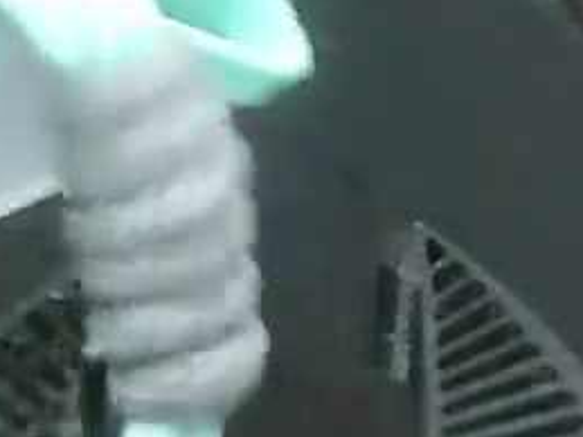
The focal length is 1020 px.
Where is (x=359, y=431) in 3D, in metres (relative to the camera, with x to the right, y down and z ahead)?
(0.022, 0.068, 0.340)

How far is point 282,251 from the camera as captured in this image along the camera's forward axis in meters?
0.358

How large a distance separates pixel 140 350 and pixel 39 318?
1.3cm

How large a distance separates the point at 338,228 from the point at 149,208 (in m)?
0.269

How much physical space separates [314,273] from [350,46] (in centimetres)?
10.7

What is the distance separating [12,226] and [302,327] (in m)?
0.102

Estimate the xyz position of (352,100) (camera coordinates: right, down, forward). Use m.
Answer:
(0.024, -0.047, 0.403)

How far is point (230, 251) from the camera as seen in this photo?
4.32 inches

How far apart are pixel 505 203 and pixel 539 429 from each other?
31.6cm

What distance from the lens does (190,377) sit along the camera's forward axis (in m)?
0.109

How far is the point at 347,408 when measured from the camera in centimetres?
34.2

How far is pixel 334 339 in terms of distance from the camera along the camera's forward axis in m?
0.352

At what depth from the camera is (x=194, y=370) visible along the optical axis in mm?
109

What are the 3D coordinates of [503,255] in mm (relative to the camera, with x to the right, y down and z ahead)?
(81, 14, 401)

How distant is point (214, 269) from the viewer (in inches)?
4.28

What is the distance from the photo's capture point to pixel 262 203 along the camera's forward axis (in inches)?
14.28

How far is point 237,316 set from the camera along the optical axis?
11.2cm
